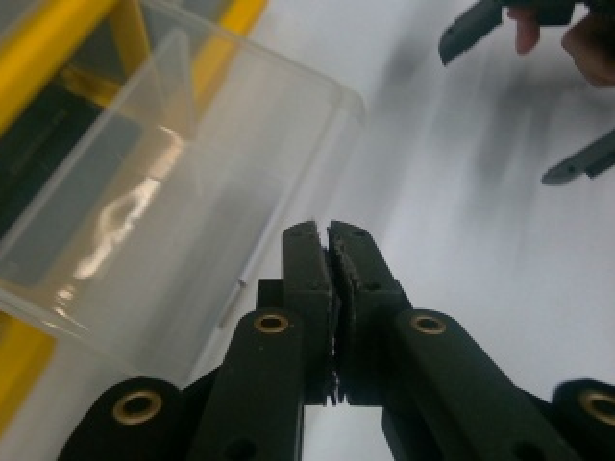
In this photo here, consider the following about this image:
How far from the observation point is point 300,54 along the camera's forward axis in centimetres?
30.1

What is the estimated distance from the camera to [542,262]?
26.6 centimetres

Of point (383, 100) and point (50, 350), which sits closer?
point (50, 350)

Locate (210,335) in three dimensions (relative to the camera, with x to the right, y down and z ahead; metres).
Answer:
(-0.051, 0.055, 0.215)

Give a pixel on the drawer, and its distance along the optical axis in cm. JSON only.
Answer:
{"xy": [168, 193], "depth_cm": 24.0}

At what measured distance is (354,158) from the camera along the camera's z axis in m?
0.273

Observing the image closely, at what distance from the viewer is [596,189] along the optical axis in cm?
29.4

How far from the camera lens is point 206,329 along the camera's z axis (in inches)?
8.49

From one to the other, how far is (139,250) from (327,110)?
0.423ft

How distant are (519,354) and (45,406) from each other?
0.815 feet

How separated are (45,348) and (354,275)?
17.0cm

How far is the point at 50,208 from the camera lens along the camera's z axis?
128 millimetres

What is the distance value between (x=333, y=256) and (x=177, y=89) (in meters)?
0.124

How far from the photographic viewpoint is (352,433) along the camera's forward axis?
0.209 m

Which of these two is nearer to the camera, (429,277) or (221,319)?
(221,319)

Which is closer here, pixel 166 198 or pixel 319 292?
pixel 319 292

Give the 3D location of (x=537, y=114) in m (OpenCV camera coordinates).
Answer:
(0.167, -0.085, 0.311)

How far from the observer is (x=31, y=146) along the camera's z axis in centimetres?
20.7
